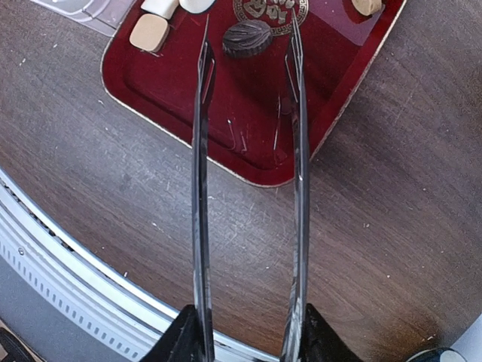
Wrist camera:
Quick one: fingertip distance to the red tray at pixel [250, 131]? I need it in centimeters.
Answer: 12.3
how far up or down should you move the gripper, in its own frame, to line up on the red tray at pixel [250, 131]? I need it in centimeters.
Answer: up by 4.6
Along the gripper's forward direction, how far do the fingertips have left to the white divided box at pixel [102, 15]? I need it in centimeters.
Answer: 9.8
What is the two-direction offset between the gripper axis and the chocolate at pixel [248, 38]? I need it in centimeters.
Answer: right by 0.1 and up by 11.2
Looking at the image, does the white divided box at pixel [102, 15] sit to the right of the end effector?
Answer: nope
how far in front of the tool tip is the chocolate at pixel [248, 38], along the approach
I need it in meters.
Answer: 0.118
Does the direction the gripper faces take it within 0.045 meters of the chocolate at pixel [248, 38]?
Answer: nope
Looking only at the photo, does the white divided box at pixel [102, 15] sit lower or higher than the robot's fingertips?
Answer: higher
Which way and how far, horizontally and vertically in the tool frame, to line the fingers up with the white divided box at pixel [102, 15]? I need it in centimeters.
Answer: left by 9.7 and up by 13.6
